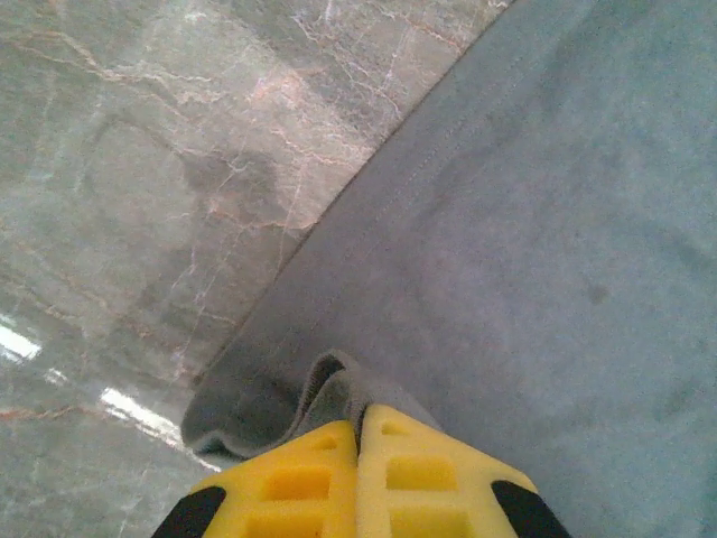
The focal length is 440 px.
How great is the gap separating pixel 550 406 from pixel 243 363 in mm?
137

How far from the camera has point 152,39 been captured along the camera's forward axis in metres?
0.134

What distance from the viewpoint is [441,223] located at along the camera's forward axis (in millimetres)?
169

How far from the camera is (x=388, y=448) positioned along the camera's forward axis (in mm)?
74

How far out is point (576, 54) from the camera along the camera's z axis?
0.560 feet

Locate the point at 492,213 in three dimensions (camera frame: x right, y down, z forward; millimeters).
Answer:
(55, -22, 174)

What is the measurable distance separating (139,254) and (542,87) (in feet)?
0.525

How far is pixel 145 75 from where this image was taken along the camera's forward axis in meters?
0.135

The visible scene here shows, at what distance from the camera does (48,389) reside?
145 millimetres

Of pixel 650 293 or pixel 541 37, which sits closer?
pixel 541 37

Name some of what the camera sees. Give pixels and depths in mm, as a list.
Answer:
- t-shirt [527,224]: 179 mm

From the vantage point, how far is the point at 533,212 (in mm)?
179

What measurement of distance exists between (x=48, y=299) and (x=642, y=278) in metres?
0.237

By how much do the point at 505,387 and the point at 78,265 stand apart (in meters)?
0.170

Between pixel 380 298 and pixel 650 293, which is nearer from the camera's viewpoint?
pixel 380 298

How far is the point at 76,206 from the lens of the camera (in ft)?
0.450

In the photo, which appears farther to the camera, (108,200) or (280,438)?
(280,438)

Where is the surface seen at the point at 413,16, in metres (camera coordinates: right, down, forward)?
(0.021, -0.088, 0.152)
